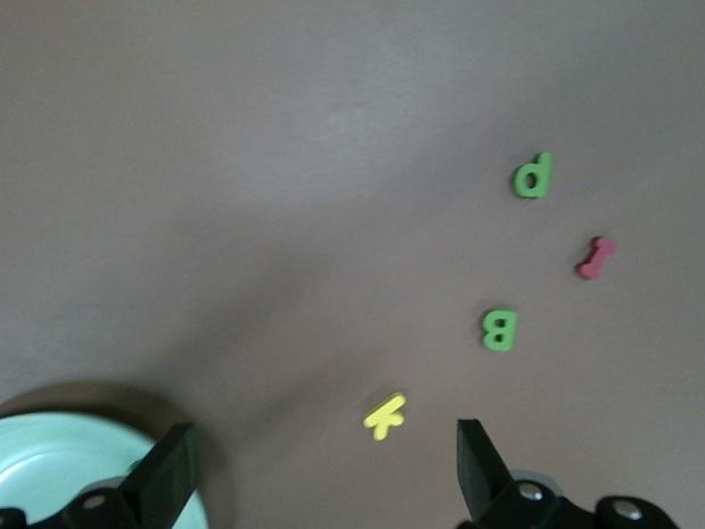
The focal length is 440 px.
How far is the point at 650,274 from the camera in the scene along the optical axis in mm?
347

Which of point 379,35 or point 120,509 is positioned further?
point 379,35

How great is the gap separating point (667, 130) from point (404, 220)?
216 millimetres

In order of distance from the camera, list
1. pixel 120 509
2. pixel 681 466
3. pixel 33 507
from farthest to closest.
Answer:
pixel 681 466 → pixel 33 507 → pixel 120 509

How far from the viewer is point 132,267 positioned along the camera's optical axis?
29.3 centimetres

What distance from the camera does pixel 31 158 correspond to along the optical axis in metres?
0.275

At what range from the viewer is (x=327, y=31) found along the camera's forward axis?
0.943ft

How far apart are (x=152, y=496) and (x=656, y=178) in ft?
1.260

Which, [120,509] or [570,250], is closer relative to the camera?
[120,509]

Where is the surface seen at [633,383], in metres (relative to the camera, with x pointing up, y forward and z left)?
(-0.100, 0.361, -0.235)

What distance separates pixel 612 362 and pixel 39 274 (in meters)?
0.428

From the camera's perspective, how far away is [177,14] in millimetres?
274

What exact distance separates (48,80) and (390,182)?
0.223 m

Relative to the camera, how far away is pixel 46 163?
277mm

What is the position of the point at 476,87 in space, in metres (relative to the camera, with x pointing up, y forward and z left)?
(0.124, 0.306, -0.087)

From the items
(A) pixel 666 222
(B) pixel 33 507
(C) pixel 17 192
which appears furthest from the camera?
(A) pixel 666 222

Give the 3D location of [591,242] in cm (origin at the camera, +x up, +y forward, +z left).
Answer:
(1.7, 33.5, -18.4)

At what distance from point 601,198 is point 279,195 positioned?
9.49 inches

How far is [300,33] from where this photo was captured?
11.24 inches

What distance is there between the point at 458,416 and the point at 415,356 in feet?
0.208

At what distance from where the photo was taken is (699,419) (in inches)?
14.85

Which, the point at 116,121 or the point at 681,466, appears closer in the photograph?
the point at 116,121

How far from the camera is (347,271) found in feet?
1.027
